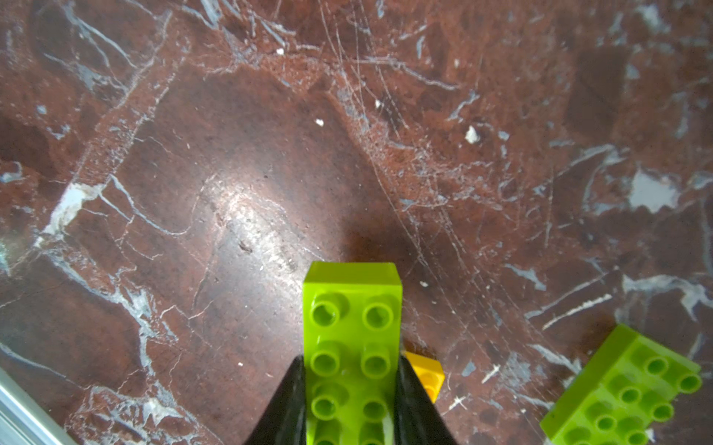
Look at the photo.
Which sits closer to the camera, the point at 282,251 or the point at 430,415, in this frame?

The point at 430,415 is in front.

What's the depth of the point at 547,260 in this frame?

4.5 inches.

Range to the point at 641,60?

3.8 inches or so.

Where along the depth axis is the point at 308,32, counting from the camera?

The depth is 4.0 inches.

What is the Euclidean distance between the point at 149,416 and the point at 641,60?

Estimated: 11.5 inches.

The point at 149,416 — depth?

It's 6.0 inches away.

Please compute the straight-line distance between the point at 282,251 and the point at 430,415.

That's roughly 3.4 inches.

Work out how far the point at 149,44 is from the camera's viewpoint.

4.2 inches or so.

